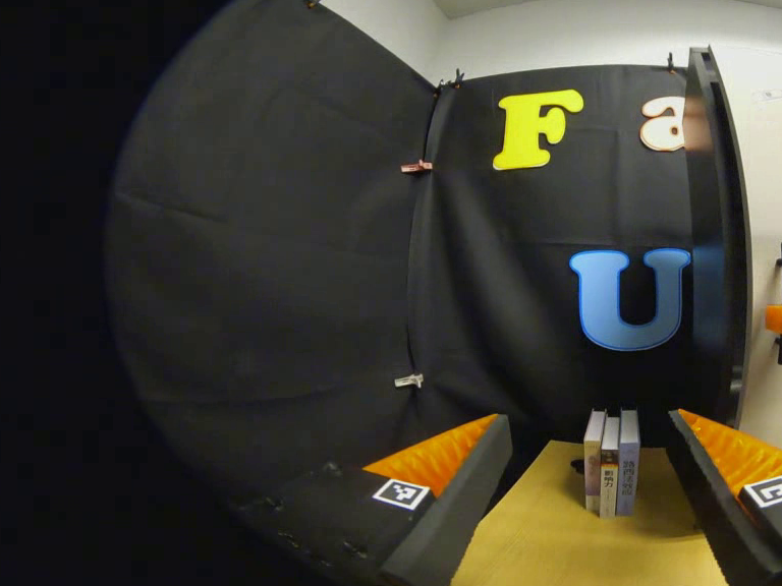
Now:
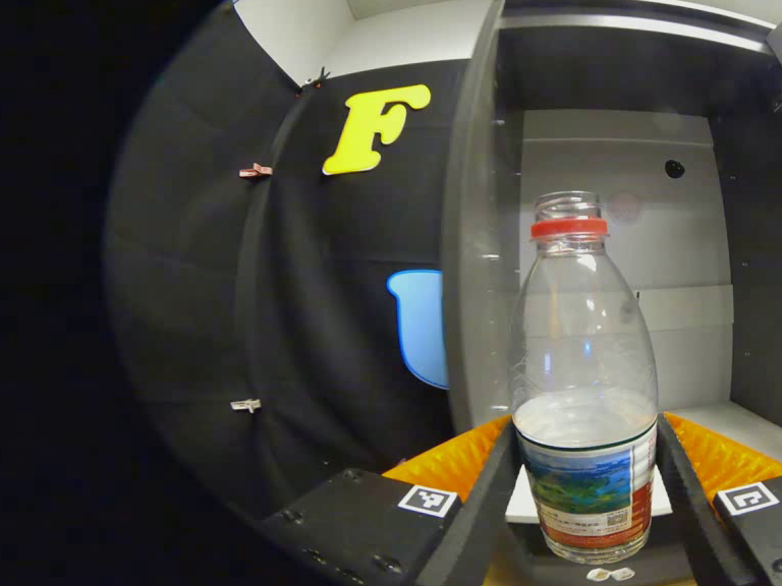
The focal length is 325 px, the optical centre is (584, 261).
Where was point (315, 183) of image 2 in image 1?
[486, 177]
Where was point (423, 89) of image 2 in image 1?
[574, 93]
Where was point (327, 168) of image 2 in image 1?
[497, 164]
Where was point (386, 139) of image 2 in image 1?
[552, 139]
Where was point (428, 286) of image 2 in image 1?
[609, 264]
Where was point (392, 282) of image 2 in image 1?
[574, 261]
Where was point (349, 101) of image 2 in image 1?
[502, 103]
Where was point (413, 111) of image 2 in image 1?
[571, 114]
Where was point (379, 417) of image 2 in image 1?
[549, 375]
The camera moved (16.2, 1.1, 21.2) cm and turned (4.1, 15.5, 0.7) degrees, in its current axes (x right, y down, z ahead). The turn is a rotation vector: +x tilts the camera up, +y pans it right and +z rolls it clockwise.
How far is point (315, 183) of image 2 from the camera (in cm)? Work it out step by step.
Same point in image 1: (486, 177)
Lens distortion: too large to triangulate
Estimated depth ~ 61.3 cm
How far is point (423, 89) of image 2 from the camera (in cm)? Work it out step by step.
Same point in image 1: (574, 93)
Lens distortion: too large to triangulate
Estimated depth ~ 72.8 cm
